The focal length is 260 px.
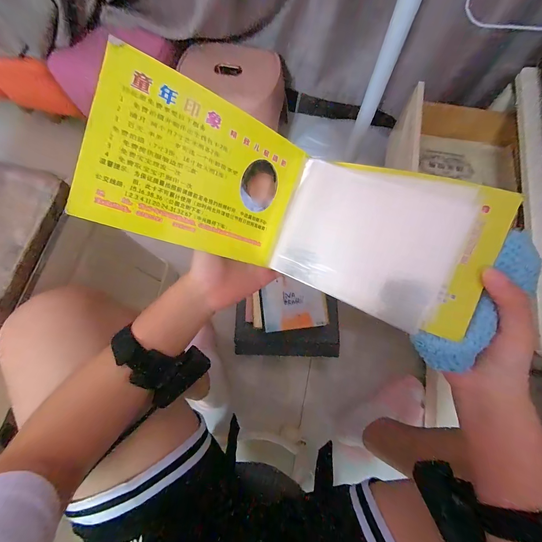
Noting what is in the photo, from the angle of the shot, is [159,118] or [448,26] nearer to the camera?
[159,118]

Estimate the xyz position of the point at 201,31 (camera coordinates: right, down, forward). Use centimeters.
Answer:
(-16.5, -57.2, 61.8)

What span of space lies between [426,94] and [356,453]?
0.910 m

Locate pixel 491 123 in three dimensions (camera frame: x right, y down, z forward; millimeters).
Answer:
(455, -305, 537)

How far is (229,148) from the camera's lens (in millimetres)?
222

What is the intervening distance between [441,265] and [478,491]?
20.5 centimetres

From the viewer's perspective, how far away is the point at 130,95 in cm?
18.4

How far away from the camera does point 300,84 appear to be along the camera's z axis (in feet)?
2.569

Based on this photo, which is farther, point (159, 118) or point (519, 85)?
point (519, 85)

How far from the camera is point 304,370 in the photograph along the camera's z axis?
68.6 cm

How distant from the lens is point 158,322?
262 millimetres

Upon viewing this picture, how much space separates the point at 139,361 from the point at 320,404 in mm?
526

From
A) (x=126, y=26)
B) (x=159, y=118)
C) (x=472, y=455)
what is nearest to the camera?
(x=159, y=118)

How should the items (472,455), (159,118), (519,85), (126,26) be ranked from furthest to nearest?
(126,26), (519,85), (472,455), (159,118)

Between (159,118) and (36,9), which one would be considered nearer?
(159,118)

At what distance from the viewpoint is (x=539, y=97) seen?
0.504 meters

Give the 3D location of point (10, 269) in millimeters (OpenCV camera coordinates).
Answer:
(-292, -2, 290)

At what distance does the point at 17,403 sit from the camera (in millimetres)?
282

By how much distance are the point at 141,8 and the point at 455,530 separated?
3.584 feet

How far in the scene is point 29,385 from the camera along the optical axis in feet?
0.962

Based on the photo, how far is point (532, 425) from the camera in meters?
0.212

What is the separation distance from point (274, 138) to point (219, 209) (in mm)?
85

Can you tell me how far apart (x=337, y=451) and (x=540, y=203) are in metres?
0.643
